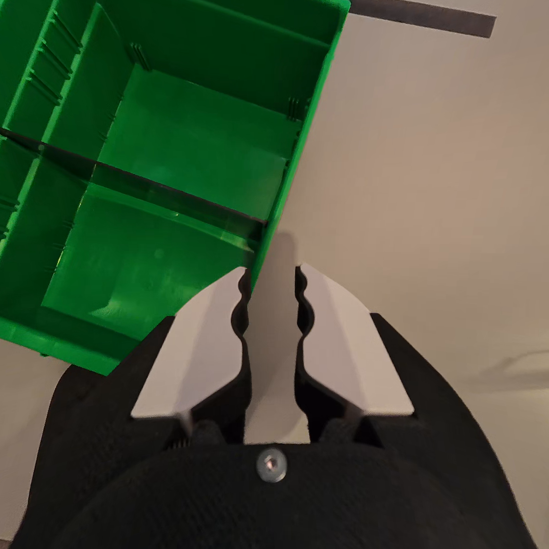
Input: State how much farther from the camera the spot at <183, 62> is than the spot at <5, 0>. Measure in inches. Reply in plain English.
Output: In this image, the spot at <183, 62> is behind the spot at <5, 0> by roughly 3.3 inches.
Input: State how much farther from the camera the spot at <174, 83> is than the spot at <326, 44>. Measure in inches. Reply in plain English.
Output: In this image, the spot at <174, 83> is behind the spot at <326, 44> by roughly 3.1 inches.
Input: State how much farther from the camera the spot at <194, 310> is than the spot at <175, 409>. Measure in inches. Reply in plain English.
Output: In this image, the spot at <194, 310> is behind the spot at <175, 409> by roughly 1.4 inches.
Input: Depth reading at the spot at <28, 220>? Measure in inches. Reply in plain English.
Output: Measured from the camera, the spot at <28, 220> is 8.6 inches away.
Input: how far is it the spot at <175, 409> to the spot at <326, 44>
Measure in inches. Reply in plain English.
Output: Measured in 3D, the distance from the spot at <175, 409> to the spot at <326, 44> is 9.7 inches.
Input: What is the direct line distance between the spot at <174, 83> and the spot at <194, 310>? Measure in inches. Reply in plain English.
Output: The spot at <174, 83> and the spot at <194, 310> are 11.0 inches apart.
